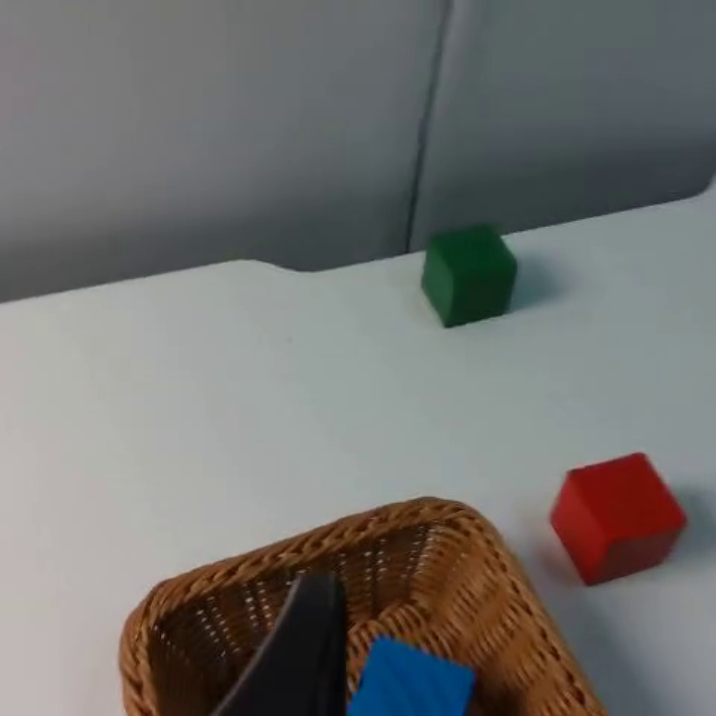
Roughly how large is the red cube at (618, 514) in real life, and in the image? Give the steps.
Real span ≈ 6.7 cm
Opposite edges: (564, 545), (667, 487)
Apparent span = √((667 - 564)² + (545 - 487)²) = 118 px
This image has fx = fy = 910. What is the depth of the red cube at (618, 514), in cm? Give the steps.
Distance = focal length × real span / apparent span = 910 × 6.7 / 118 = 51.7 cm
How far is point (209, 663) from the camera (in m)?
0.478
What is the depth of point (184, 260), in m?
0.748
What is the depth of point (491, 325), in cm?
67.1
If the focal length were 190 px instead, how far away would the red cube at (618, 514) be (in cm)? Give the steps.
Distance = focal length × real span / apparent span = 190 × 6.7 / 118 = 10.8 cm
